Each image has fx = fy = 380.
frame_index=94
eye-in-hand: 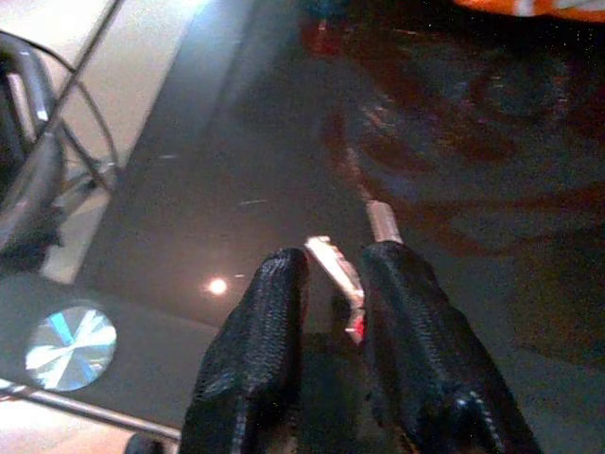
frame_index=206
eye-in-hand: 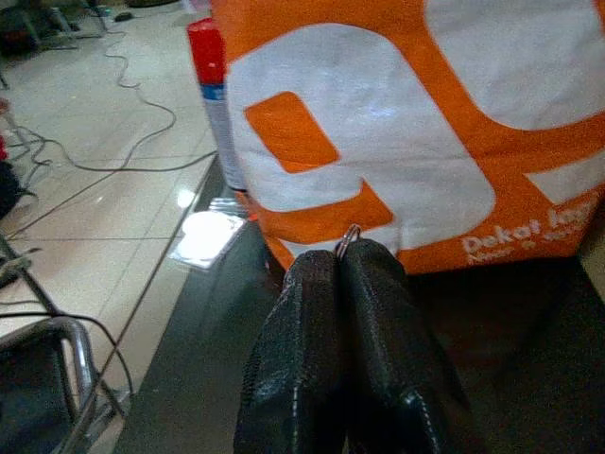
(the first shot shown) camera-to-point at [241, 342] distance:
6.5cm
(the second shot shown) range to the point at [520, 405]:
24.6cm
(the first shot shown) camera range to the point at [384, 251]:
9.0cm
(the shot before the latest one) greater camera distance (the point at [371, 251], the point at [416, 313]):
the point at [371, 251]
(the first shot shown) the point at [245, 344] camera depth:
6.5cm
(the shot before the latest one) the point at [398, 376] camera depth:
6.9cm
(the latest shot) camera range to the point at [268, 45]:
21.8cm
